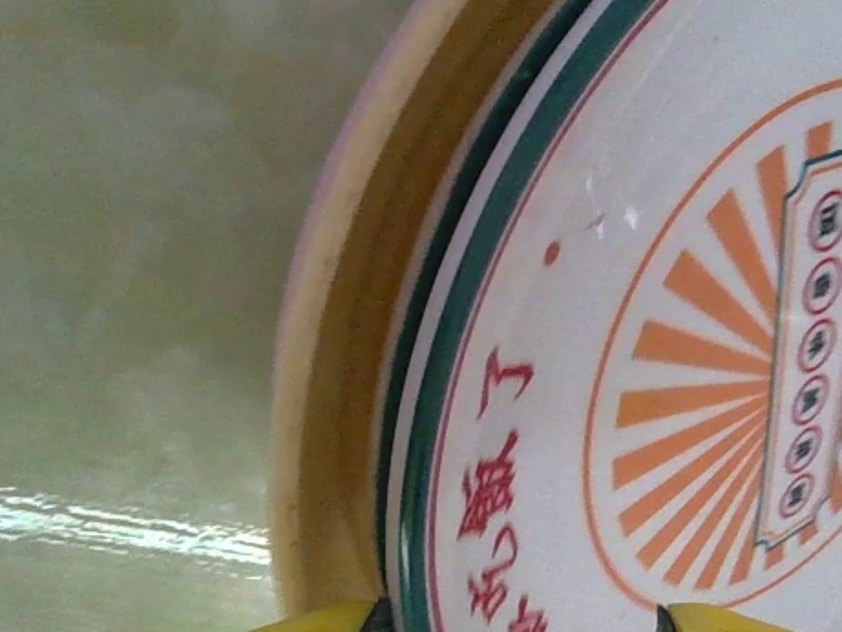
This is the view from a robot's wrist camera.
What's the camera's distance to the sunburst-centred plate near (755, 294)? A rough figure will do.
=> Roughly 13 cm from the viewpoint.
Relative to the gripper, is the sunburst-centred plate on the left? True or false?
=> False
